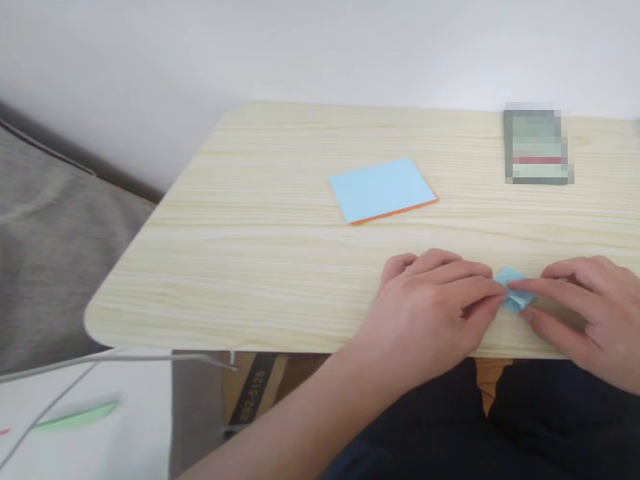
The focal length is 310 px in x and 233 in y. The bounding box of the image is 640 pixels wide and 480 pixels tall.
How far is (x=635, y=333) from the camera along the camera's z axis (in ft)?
0.523

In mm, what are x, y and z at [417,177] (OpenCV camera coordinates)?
(105, -94, 336)

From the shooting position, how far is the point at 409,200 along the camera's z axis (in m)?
0.324

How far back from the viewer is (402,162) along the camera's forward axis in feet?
1.150

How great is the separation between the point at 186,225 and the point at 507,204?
338mm

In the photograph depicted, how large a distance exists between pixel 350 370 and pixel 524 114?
0.399m

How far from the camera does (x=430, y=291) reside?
213 millimetres

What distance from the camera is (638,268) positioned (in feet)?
0.704

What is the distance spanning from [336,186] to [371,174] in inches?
1.71

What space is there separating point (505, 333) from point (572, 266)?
0.320ft

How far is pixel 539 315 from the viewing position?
0.717ft

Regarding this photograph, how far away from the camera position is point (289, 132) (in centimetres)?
42.9

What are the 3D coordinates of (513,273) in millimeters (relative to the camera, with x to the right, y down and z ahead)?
(177, 47, 260)

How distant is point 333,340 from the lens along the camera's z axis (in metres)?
0.293

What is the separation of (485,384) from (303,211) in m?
0.421

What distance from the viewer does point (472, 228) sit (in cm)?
28.8

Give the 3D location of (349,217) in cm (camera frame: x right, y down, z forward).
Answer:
(3.0, -3.1, 33.9)
